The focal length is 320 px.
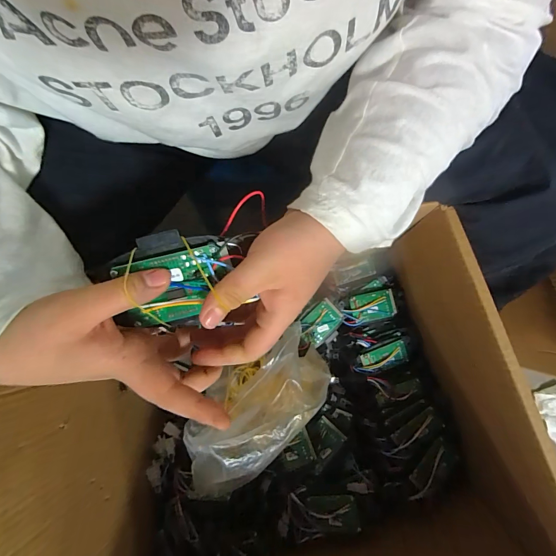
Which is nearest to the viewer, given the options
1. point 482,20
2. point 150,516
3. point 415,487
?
point 482,20

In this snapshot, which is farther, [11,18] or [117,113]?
[117,113]

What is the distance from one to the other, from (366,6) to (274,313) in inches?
8.13

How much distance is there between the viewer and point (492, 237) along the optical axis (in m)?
0.306

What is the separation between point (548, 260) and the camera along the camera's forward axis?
36.6 cm

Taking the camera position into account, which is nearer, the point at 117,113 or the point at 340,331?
the point at 117,113

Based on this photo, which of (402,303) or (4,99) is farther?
(402,303)

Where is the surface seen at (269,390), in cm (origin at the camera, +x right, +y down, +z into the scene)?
(-0.6, 14.9, 46.3)

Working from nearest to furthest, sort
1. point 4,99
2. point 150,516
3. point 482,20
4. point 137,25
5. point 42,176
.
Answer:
point 137,25 < point 482,20 < point 4,99 < point 42,176 < point 150,516

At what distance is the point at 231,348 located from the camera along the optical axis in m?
0.240

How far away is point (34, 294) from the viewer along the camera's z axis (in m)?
0.232

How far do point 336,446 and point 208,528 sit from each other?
0.224 metres

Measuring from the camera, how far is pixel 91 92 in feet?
0.674

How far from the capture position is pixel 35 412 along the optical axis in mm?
413

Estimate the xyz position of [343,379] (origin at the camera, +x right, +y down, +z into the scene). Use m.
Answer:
(0.126, 0.180, 0.599)

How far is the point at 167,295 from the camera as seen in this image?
9.30 inches

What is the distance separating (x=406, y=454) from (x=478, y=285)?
0.342 metres

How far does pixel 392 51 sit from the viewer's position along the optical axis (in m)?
0.234

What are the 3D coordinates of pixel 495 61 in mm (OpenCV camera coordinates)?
(159, -158, 201)

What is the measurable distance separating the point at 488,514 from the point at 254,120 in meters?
0.540

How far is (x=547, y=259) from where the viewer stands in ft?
1.186

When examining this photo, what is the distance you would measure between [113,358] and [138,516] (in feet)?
1.445

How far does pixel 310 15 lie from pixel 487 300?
0.289 m
